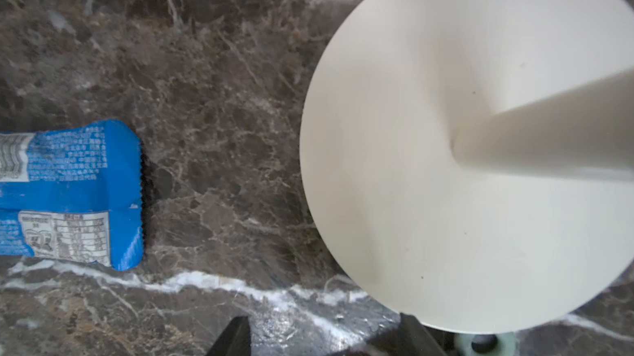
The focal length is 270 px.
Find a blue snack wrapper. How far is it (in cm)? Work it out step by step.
Pixel: (62, 196)
Opposite edges: (39, 132), (39, 256)
Size in pixels = 256 - 132 = 124 px
Physical size ~ 5.4 cm
Distance from the camera = focal length * physical size / size in pixels = 270 * 5.4 / 124 = 11.8 cm
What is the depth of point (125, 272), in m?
0.134
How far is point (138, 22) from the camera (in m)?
0.123
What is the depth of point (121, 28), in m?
0.124
